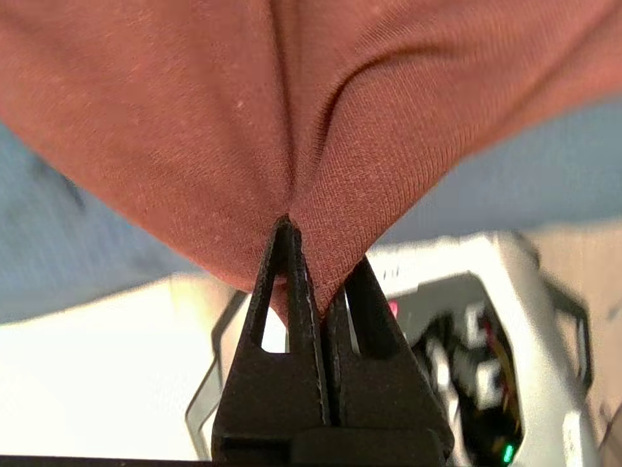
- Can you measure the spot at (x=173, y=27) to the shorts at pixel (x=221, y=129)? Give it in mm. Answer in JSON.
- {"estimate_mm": 36}
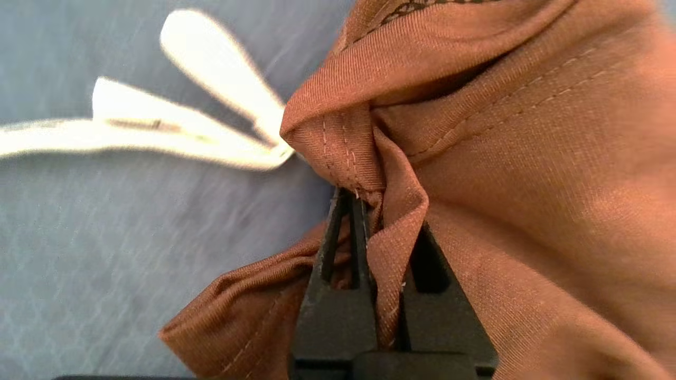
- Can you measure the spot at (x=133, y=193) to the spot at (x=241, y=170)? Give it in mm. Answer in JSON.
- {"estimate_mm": 38}
